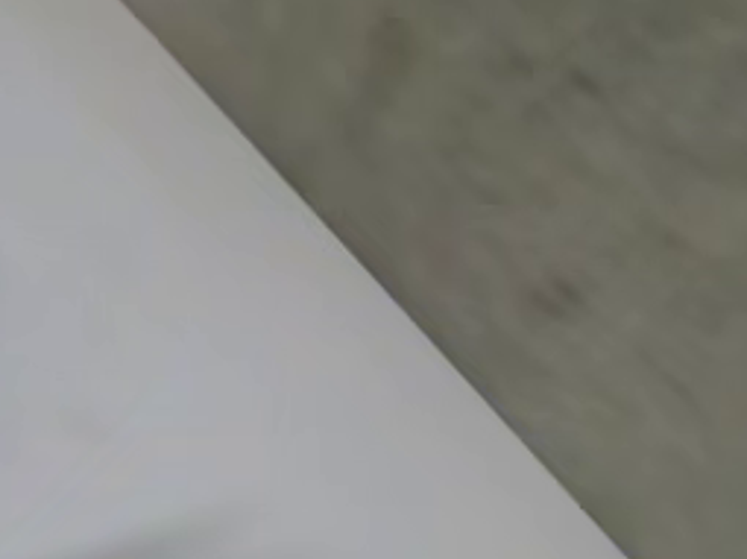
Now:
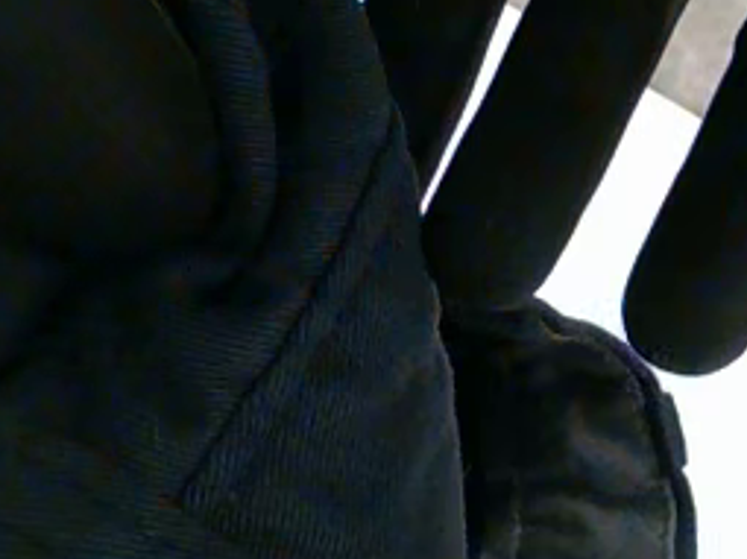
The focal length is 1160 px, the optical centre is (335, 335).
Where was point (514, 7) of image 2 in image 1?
[171, 57]
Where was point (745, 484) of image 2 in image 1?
[94, 424]
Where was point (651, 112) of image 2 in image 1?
[247, 173]
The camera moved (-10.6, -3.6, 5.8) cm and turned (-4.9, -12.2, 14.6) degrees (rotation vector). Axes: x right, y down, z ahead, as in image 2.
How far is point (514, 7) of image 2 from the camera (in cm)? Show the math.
Match in image 1: (171, 57)
Lens distortion: small
Corrected for the turn = (171, 57) rotated by (4.9, 12.2, -14.6) degrees = (338, -25)
Disparity in x = 338 - 514 = -176 px
Pixels from centre = 338 - 335 = 3 px
Depth = (focal length * move right - pixels from centre * move ahead) / disparity = (1160 * (-10.6) - 3 * 5.8) / (-176) = (-12296 - 17.4) / (-176) = -12313.4 / (-176) = 70.0 cm
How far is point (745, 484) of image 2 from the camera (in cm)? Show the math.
Match in image 1: (94, 424)
Lens distortion: small
Corrected for the turn = (94, 424) rotated by (4.9, 12.2, -14.6) degrees = (359, 350)
Disparity in x = 359 - 745 = -386 px
Pixels from centre = 359 - 335 = 24 px
Depth = (focal length * move right - pixels from centre * move ahead) / disparity = (1160 * (-10.6) - 24 * 5.8) / (-386) = (-12296 - 139.2) / (-386) = -12435.2 / (-386) = 32.2 cm
